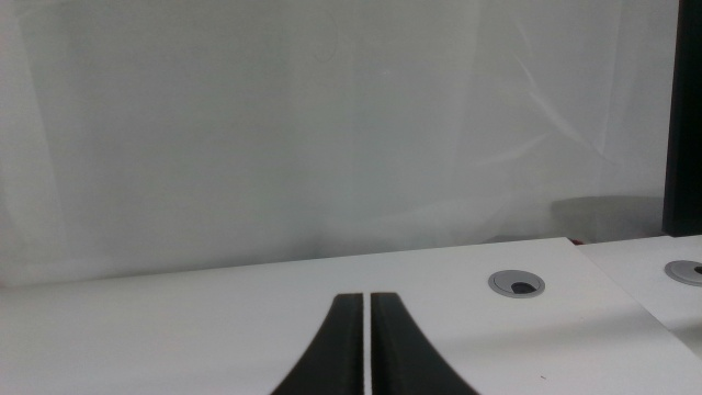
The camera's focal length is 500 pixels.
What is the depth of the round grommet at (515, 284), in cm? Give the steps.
True size ≈ 5.9 cm
Edge pixels: (488, 284), (544, 284)
Size in the image = 544 - 488 = 56 px
Distance = focal length · true size / size in the image = 500 · 5.9 / 56 = 52.7 cm
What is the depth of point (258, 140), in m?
0.569
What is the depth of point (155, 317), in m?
0.504
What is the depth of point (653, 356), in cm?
42.2
